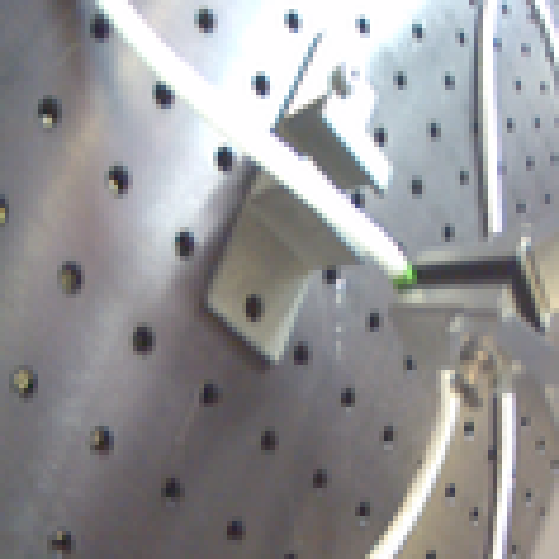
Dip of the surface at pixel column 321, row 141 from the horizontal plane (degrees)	86
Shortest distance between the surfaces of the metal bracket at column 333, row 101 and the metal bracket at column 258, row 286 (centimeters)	1.1
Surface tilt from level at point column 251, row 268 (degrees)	1
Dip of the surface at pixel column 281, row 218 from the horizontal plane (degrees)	87
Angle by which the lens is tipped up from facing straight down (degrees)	33
